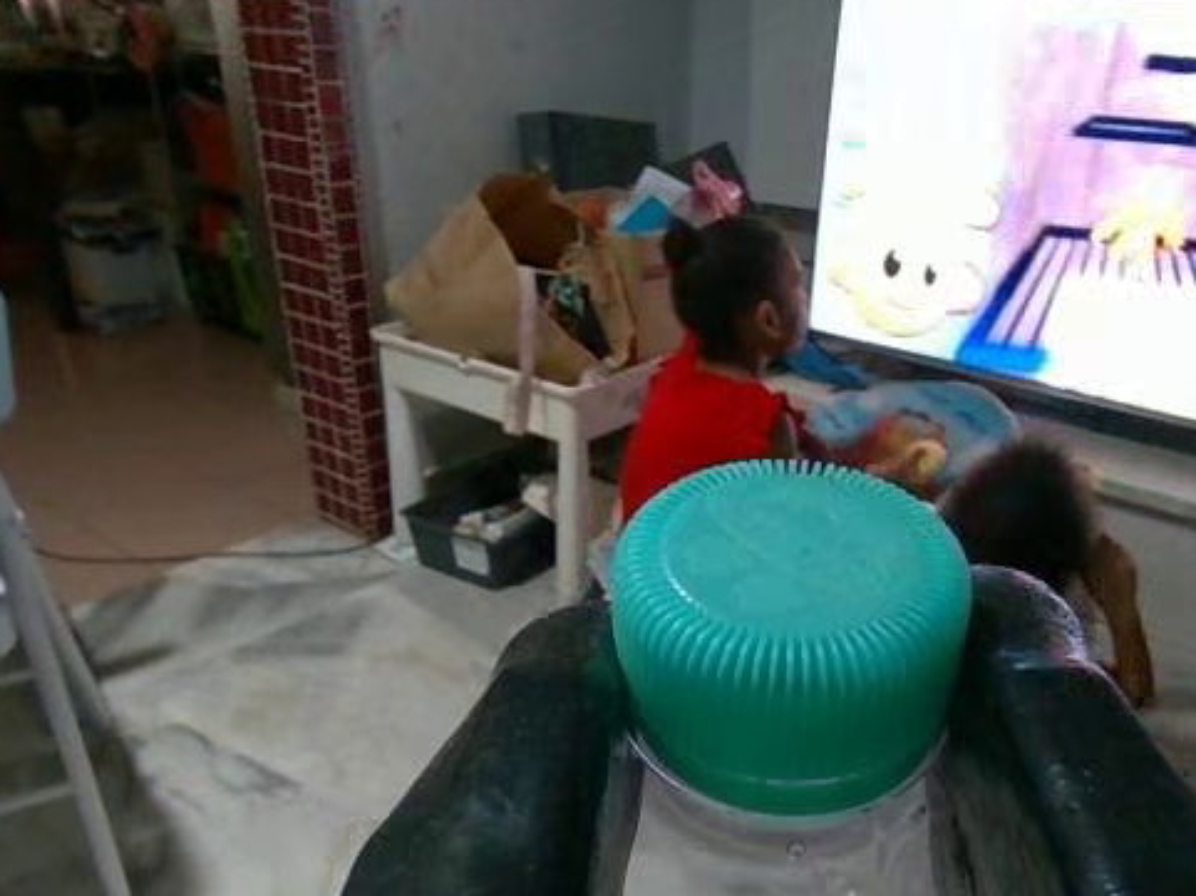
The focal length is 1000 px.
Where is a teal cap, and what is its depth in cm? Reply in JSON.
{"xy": [790, 631], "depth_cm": 7.3}
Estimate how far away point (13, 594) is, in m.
0.940
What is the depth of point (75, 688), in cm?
123.5
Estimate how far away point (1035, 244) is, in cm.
155.5
